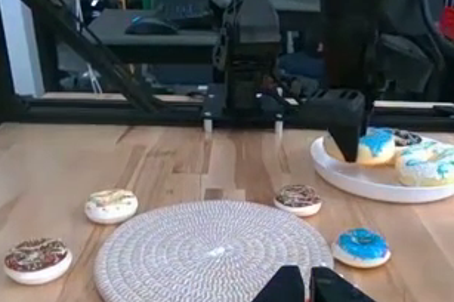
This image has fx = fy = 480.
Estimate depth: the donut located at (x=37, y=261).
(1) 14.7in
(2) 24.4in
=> (1)
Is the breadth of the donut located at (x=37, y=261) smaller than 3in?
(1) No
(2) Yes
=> (2)
